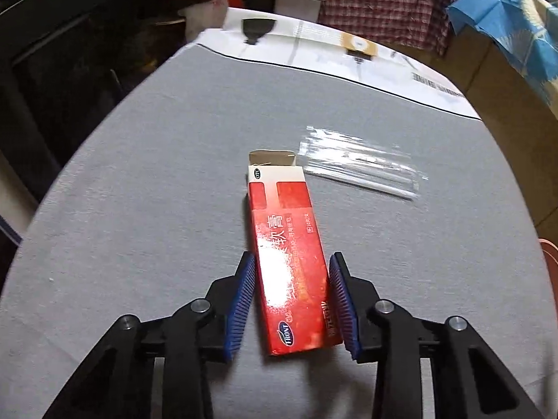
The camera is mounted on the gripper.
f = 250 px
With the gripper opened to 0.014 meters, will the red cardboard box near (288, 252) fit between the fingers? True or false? false
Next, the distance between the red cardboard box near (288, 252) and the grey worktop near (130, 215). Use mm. approx 107 millimeters
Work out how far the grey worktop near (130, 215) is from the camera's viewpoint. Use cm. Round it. 14 centimeters from the camera.
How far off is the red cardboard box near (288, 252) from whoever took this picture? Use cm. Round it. It's roughly 12 centimeters from the lens.
